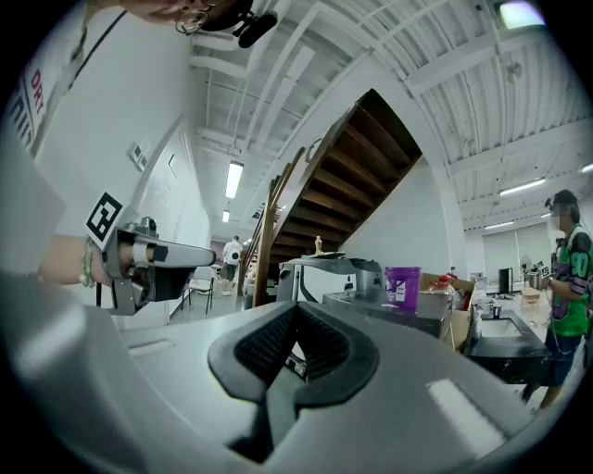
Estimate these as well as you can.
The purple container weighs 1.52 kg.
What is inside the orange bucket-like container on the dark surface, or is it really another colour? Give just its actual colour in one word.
Purple
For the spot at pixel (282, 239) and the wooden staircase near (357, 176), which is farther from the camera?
the spot at pixel (282, 239)
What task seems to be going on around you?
People seem to be using or testing hand-held grippers in a workshop-like room.
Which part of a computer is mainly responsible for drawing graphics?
The graphics card (GPU)
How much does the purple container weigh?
1.52 kg
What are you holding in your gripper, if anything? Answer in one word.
Nothing
